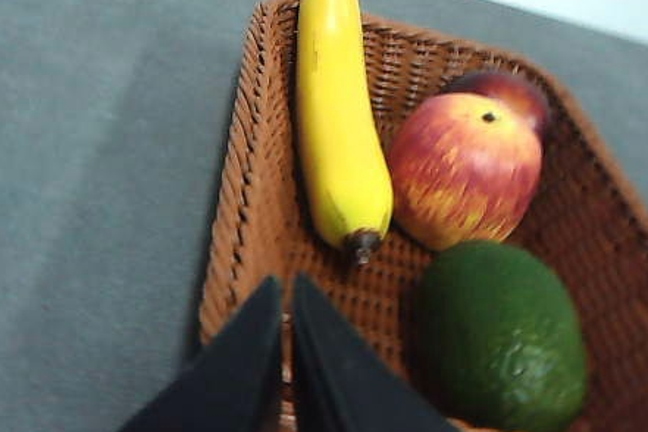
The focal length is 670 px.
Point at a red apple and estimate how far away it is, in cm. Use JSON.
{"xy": [466, 166], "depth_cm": 29.3}
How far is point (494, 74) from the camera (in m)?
0.364
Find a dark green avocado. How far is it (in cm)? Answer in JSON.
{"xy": [500, 334], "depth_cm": 22.3}
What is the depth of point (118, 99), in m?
0.378
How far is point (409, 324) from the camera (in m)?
0.284
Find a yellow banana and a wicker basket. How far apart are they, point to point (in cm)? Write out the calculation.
Yellow banana: pixel (338, 106), depth ~ 32.6 cm
Wicker basket: pixel (249, 150), depth ~ 26.3 cm
Offset in the image plane ~ 4.5 cm
Depth offset = 32.6 - 26.3 = 6.3 cm
Distance = sqrt(offset in the image plane**2 + depth offset**2) = sqrt(4.5**2 + 6.3**2) = 7.7 cm
